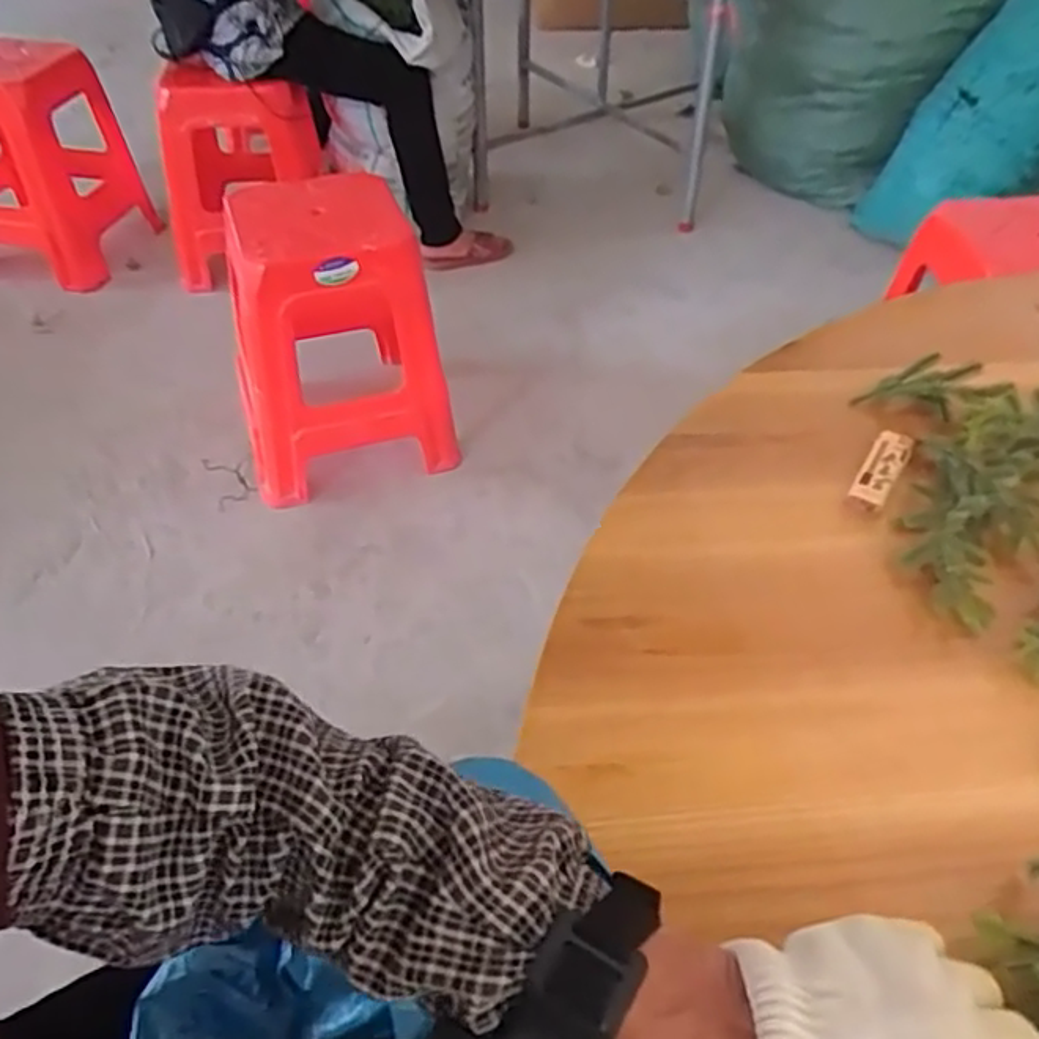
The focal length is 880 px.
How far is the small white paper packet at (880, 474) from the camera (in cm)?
57.9
